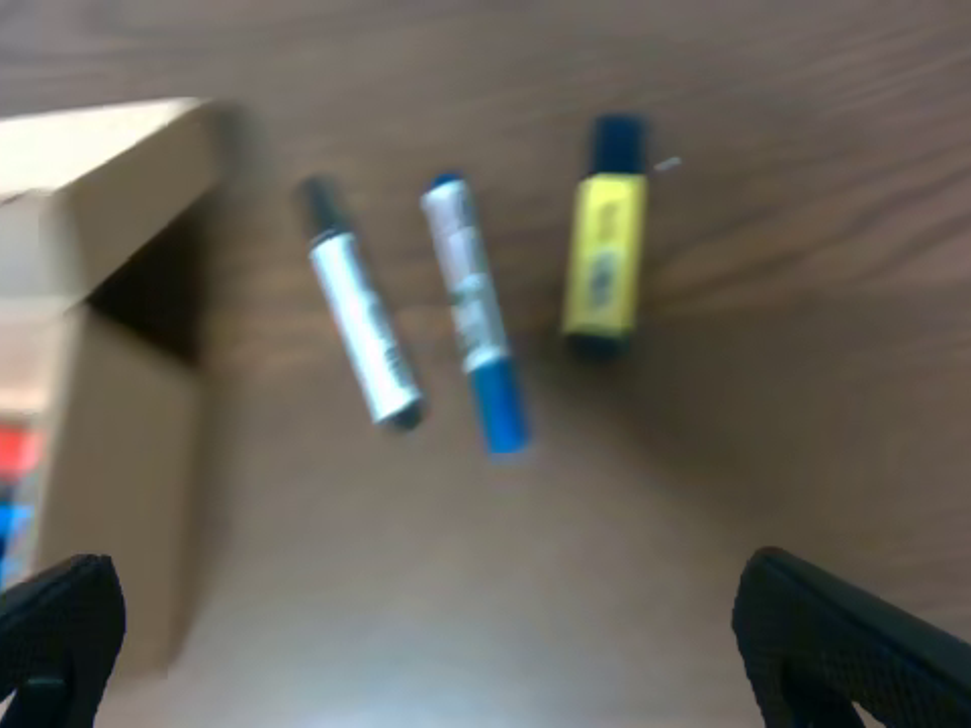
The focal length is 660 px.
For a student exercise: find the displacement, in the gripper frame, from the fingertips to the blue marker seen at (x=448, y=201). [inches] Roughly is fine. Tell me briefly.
Estimate: 0 in right, 0 in up and 10 in forward.
